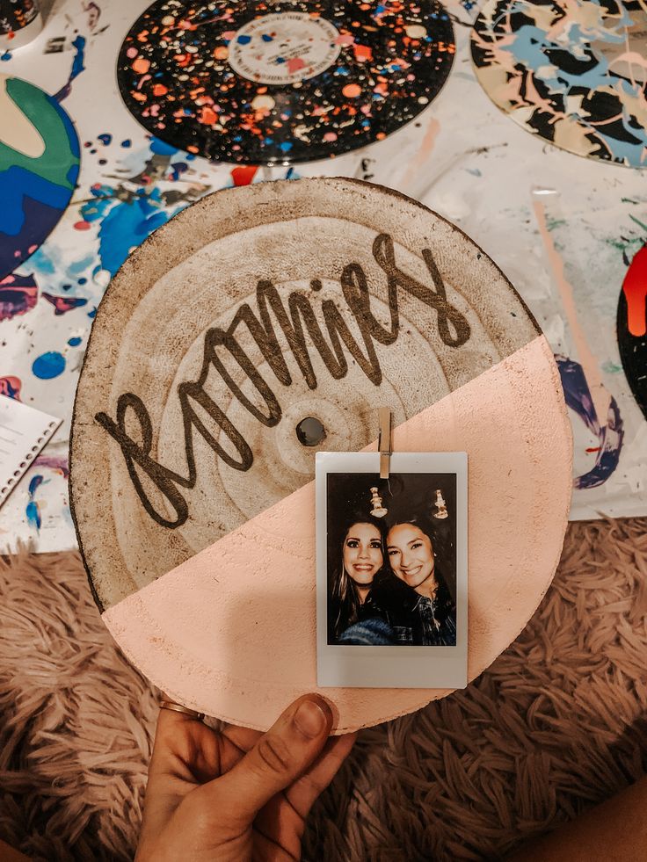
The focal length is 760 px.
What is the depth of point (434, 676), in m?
0.278
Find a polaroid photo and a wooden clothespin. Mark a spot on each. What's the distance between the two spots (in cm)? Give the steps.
Polaroid photo: at (391, 571), depth ≈ 28.3 cm
Wooden clothespin: at (384, 441), depth ≈ 28.0 cm
Difference across the image ≈ 4.8 cm
Depth difference = 28.3 − 28.0 = 0.3 cm
Straight-line distance = √(difference across the image² + depth difference²) = √(4.8² + 0.3²) = 4.8 cm
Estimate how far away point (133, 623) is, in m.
0.278
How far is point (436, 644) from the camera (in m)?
0.279
